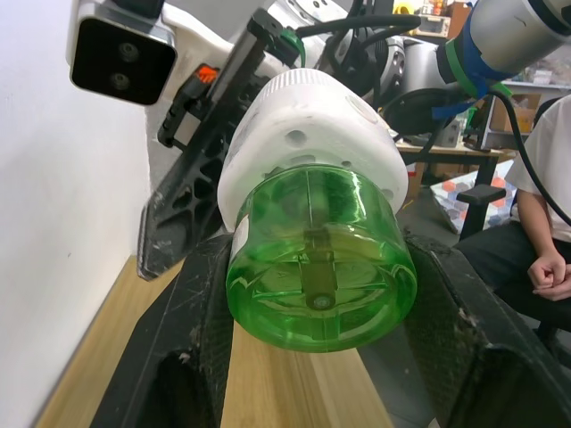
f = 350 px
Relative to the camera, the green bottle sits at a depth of seven centimetres.
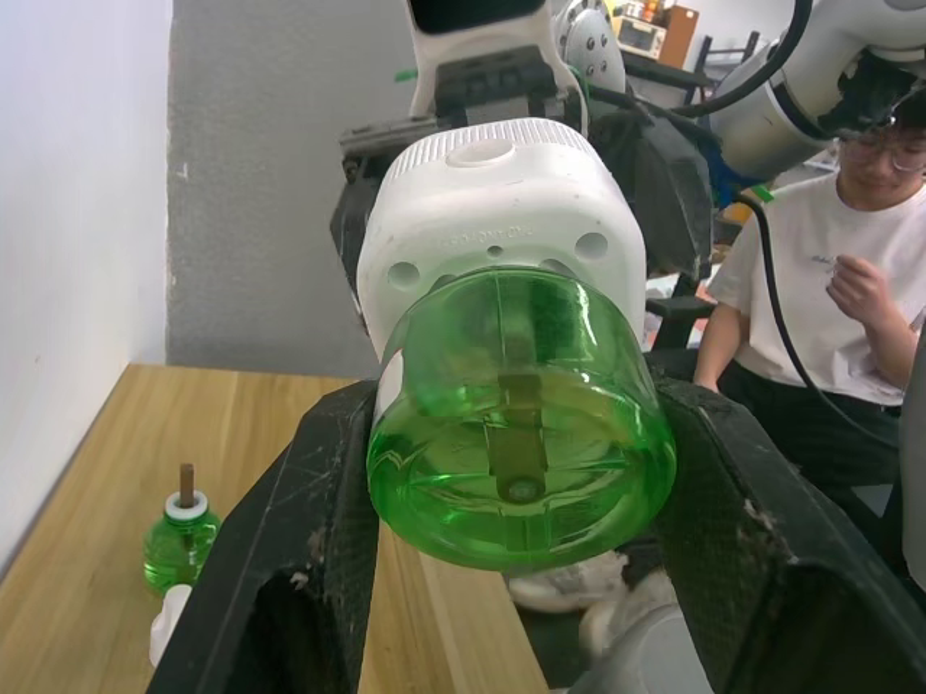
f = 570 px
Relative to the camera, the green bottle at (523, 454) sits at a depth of eight centimetres.
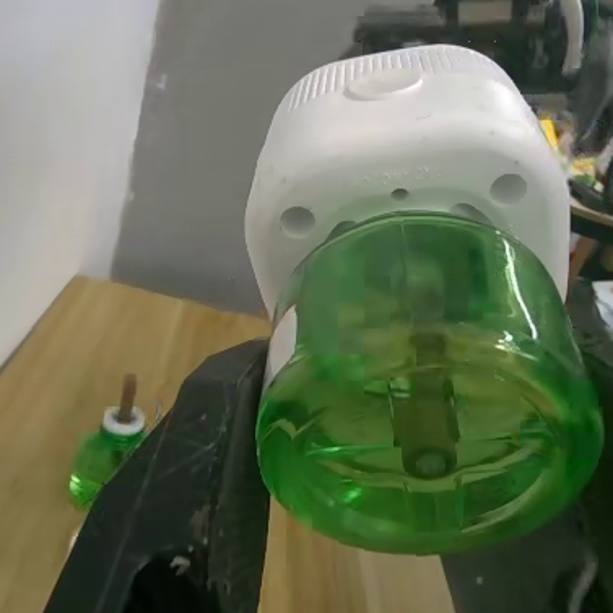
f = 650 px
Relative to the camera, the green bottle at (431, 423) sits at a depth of seven centimetres.
